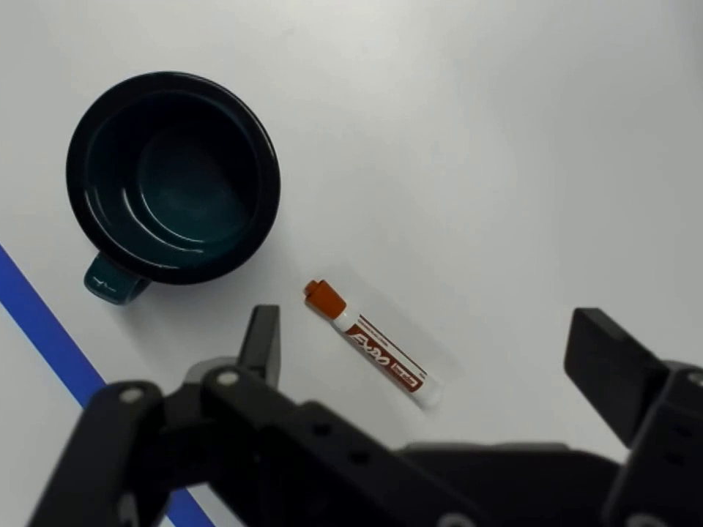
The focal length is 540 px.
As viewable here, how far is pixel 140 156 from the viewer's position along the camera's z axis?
0.319 metres

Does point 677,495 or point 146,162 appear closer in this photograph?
point 677,495

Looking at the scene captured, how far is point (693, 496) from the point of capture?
0.255 ft

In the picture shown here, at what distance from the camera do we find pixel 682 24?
368 millimetres

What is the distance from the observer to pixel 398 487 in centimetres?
7.7

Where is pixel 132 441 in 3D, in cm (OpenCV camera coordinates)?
(-3.9, 3.1, 9.2)

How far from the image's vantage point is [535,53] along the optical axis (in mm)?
361

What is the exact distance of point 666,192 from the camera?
385mm

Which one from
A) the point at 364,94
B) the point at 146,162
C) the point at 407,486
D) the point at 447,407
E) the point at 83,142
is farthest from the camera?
the point at 447,407

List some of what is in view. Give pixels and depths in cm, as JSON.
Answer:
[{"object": "mug", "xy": [192, 184], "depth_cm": 33.5}]

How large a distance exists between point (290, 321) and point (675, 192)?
0.281 metres

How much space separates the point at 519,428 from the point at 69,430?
0.321 metres

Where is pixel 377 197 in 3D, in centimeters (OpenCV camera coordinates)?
(1.7, -4.5, 36.5)

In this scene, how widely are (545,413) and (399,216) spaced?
181 millimetres

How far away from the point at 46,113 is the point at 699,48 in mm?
429

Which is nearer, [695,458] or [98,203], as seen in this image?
[695,458]

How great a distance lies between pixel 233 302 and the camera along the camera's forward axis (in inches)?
14.35

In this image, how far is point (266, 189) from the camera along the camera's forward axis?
10.49 inches
